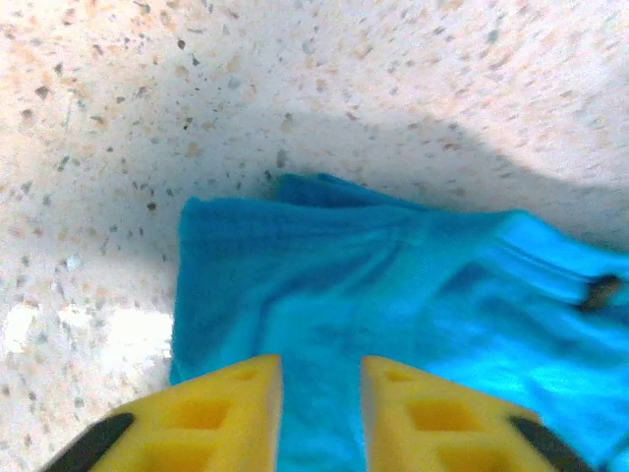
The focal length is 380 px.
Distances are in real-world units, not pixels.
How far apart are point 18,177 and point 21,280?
2.9cm

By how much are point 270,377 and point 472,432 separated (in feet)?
0.126

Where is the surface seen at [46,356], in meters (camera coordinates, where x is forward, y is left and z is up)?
(0.115, 0.081, -0.037)

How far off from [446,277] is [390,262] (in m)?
0.019

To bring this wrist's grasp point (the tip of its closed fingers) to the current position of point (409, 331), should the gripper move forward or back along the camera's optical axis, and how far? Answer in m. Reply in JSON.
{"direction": "forward", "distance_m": 0.026}

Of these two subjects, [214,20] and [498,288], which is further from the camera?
[498,288]

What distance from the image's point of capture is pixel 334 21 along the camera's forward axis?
0.112 m

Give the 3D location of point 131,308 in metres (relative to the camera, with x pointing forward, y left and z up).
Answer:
(0.119, 0.057, -0.023)

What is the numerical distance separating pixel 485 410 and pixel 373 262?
5.0cm

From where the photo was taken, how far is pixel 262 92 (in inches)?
4.42

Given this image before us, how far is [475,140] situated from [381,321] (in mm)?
77

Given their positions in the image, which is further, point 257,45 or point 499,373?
point 499,373

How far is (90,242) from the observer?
10.9 cm

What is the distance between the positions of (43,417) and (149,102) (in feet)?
0.341

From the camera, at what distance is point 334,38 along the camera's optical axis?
11.4 cm

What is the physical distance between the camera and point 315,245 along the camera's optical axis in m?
0.101

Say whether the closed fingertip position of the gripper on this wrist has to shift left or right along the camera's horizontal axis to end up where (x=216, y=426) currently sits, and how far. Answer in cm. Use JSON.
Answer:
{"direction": "left", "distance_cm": 2.0}

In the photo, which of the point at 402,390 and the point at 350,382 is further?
the point at 350,382

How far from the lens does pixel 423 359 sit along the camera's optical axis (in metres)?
0.122

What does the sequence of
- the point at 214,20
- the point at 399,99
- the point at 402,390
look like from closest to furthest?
the point at 402,390 < the point at 214,20 < the point at 399,99

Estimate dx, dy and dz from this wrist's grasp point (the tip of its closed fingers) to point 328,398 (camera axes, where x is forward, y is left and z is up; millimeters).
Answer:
(25, -3, -16)

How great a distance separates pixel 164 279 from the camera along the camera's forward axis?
4.71 inches

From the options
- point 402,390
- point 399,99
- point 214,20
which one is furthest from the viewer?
point 399,99

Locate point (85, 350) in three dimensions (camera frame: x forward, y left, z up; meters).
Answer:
(0.118, 0.071, -0.036)

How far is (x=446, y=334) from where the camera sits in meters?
0.122

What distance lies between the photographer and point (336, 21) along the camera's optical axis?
0.113 m

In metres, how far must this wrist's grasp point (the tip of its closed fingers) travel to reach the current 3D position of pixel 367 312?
0.027
